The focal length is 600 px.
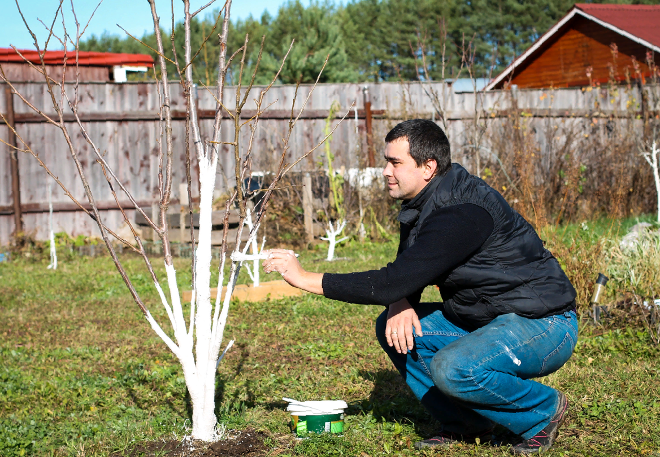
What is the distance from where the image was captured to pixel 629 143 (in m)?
10.1

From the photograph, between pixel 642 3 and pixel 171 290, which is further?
pixel 642 3

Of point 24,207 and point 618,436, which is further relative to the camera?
point 24,207

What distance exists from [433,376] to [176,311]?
118 cm

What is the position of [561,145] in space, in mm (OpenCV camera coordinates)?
(4232, -1510, 11000)

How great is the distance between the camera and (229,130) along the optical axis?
34.3 ft

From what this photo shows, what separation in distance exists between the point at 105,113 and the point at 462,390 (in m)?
8.87

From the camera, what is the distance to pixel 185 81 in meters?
2.62

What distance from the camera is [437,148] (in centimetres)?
277

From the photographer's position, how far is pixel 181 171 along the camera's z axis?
10391 millimetres

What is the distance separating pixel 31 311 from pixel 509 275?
4.95 m

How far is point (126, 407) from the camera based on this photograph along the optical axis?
3566 mm

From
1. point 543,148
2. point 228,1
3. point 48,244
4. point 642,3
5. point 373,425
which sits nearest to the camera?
point 228,1

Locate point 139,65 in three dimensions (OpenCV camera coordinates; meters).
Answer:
(-4.18, -3.60, 13.26)

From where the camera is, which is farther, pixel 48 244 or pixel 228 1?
pixel 48 244

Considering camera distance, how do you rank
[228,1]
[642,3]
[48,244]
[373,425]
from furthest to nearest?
[642,3] > [48,244] > [373,425] > [228,1]

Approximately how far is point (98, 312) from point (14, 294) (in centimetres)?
144

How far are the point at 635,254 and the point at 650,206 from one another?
228 inches

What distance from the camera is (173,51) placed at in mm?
2590

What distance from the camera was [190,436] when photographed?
2.80 m

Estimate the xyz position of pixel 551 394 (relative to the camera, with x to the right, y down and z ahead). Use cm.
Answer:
(102, 76, 277)

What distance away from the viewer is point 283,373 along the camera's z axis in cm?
402

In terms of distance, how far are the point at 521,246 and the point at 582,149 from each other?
8.92 metres
